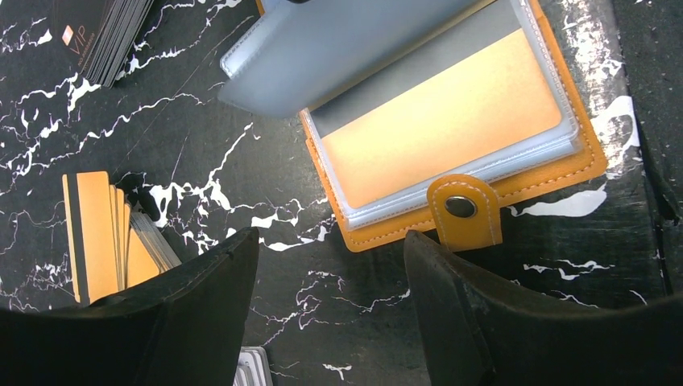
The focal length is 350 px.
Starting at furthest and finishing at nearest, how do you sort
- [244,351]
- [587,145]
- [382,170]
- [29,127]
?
1. [29,127]
2. [244,351]
3. [382,170]
4. [587,145]

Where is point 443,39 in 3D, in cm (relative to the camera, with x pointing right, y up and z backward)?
(4.0, 5.8, -12.7)

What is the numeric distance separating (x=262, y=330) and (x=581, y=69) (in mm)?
190

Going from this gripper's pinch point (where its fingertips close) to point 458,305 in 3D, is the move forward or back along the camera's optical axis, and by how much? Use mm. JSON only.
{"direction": "back", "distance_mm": 64}

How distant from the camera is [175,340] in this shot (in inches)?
2.91

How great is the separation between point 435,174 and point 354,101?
0.045 m

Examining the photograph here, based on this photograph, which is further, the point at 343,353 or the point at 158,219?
the point at 158,219

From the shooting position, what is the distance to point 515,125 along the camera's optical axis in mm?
120

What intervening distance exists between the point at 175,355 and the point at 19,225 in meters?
0.352

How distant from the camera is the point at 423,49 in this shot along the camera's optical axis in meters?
0.131

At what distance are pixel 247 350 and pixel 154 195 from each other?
0.116 metres

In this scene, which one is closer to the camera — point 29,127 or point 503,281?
point 503,281

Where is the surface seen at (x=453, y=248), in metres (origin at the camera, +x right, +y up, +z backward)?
(0.044, -0.020, -0.131)

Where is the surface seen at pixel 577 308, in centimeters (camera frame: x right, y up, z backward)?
(5.0, -2.3, -7.2)

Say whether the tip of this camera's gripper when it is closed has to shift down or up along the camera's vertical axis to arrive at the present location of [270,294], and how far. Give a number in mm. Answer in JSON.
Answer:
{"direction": "down", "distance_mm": 36}

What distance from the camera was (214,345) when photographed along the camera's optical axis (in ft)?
0.318

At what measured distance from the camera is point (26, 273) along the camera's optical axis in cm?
31.8

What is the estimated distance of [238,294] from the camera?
11.9 centimetres

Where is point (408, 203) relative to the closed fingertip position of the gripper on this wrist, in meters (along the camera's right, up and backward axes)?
(0.032, 0.015, 0.008)

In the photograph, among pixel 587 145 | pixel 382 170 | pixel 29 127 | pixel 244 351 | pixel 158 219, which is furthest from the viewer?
pixel 29 127

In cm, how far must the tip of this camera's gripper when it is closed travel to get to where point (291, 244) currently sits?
3.9

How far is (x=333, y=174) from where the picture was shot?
0.155m

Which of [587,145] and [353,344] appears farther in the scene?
[353,344]

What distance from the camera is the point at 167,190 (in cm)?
22.1

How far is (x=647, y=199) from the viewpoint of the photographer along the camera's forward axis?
11.5 cm

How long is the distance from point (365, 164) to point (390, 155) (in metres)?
0.012

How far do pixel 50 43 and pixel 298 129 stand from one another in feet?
0.785
